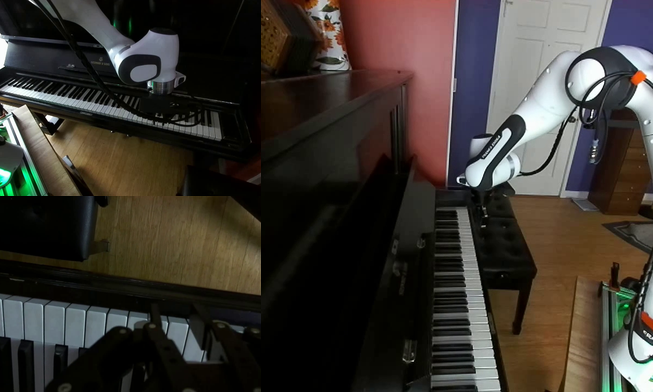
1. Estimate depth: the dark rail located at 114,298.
Approx. 9 inches
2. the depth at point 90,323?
Approx. 9 inches
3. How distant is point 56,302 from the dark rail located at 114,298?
Approx. 3 inches
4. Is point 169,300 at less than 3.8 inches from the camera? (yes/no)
No
